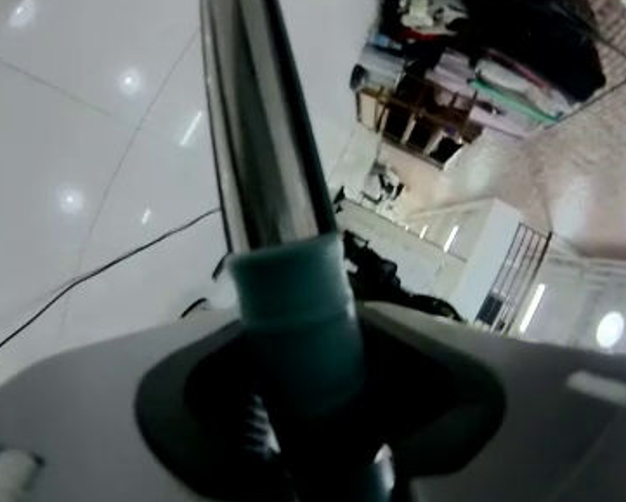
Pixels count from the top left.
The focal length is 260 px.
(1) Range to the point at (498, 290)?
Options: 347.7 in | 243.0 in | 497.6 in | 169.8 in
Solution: 169.8 in
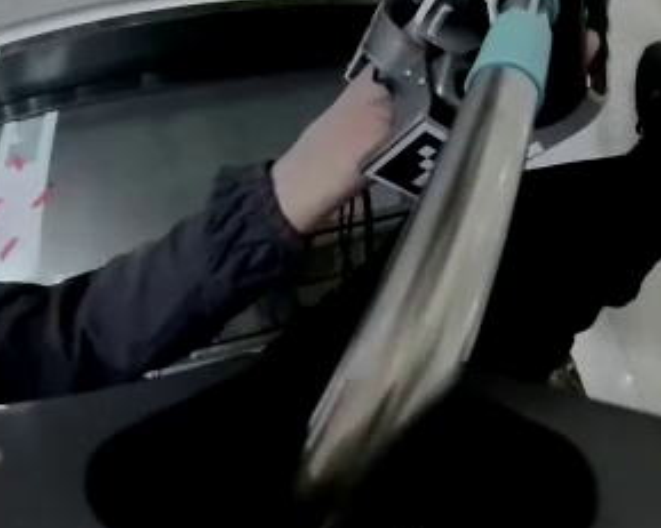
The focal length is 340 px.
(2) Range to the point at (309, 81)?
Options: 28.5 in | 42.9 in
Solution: 42.9 in
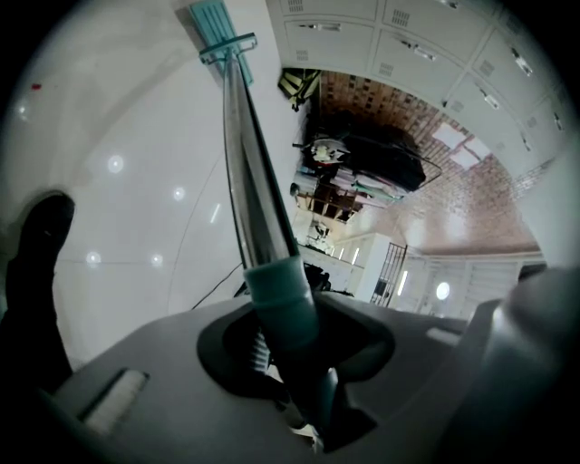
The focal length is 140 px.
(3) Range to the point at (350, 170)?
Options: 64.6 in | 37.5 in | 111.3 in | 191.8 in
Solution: 64.6 in
